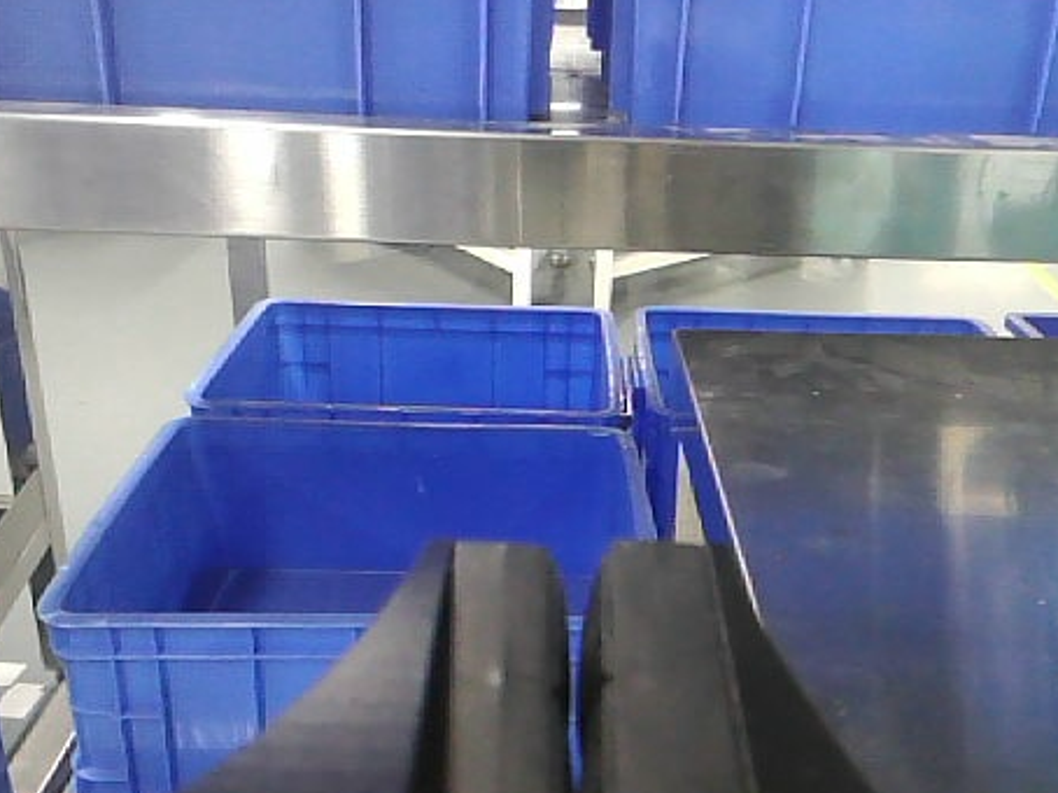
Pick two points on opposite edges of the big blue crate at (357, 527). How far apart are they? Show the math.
True span ≈ 47.8 cm
Endpoints: (63, 660), (575, 429)
Span in the image = √((575 - 63)² + (660 - 429)²) = 562 px
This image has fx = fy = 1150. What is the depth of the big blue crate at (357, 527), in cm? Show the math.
Distance from the camera = focal length · true span / span in the image = 1150 · 47.8 / 562 = 97.8 cm
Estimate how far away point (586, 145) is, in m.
0.592
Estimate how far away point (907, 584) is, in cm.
40.3
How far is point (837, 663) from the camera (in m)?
0.362
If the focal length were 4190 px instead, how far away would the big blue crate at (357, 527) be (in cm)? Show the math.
Distance from the camera = focal length · true span / span in the image = 4190 · 47.8 / 562 = 356.4 cm
